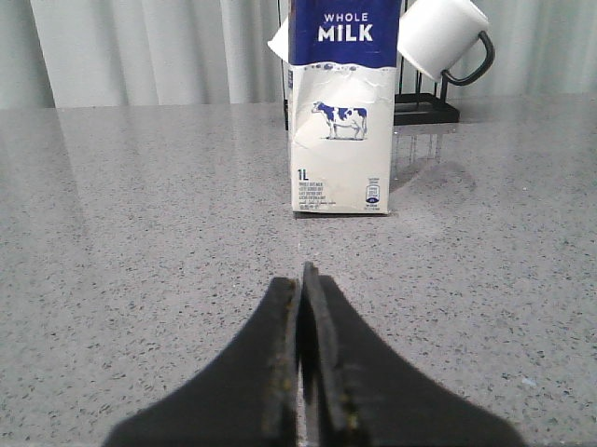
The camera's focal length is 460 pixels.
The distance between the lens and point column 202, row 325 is 10 inches.
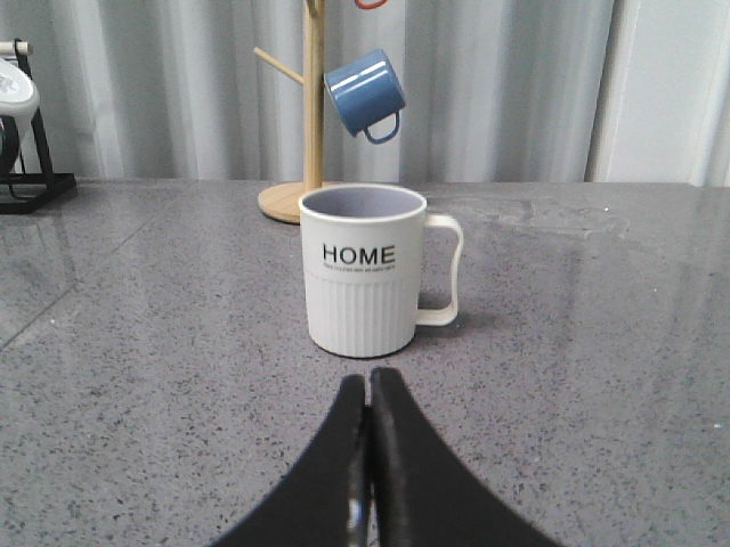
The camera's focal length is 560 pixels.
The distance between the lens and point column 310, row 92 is 24 inches.
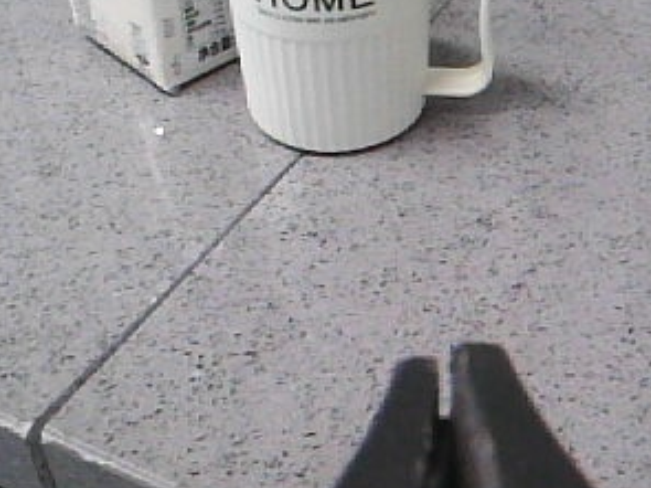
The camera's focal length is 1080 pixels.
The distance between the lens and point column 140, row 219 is 16 inches.
